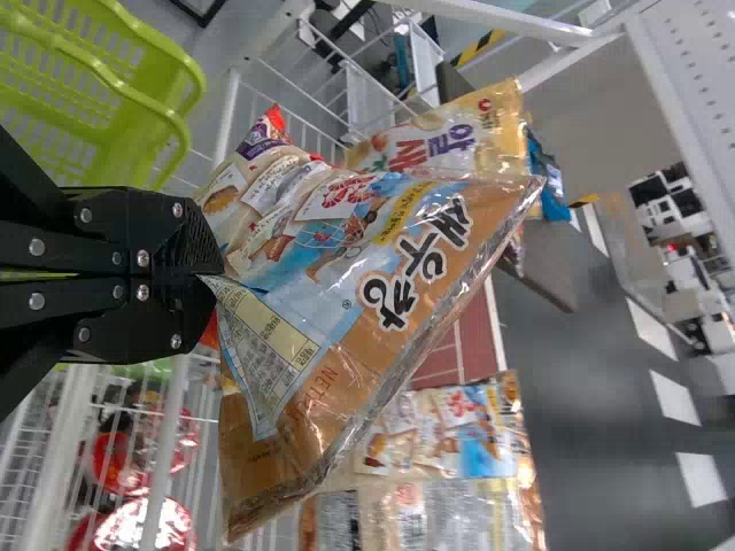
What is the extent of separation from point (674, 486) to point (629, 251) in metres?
2.762

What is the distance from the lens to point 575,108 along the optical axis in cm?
187.7

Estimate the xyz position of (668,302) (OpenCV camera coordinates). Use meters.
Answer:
(4.069, 0.409, 6.162)

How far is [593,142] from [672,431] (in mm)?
4221

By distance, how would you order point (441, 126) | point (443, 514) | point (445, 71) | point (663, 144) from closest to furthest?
1. point (443, 514)
2. point (441, 126)
3. point (445, 71)
4. point (663, 144)

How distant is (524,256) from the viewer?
1436 mm

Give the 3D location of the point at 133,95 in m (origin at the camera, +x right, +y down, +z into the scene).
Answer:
(-0.158, -0.118, 0.298)

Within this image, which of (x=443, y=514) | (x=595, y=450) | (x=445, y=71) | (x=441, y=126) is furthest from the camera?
(x=595, y=450)

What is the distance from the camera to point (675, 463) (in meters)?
4.494

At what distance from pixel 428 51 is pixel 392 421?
7.301ft

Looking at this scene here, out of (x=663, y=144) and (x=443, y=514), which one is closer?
(x=443, y=514)

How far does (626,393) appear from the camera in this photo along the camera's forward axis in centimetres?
421.8

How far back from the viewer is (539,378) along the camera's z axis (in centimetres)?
313.1

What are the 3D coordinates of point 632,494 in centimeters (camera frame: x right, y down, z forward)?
(204.3, 174.9, 352.7)

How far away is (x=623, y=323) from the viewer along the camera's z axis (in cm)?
491.6

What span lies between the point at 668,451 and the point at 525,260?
433.4 cm

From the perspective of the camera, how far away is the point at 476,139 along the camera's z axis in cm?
49.9

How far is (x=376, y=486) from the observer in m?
0.364

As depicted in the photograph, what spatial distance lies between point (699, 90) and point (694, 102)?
0.012m

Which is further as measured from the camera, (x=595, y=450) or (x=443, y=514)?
(x=595, y=450)

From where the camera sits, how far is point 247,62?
510mm

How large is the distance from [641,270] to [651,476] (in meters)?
2.684

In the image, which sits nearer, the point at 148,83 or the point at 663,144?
the point at 148,83
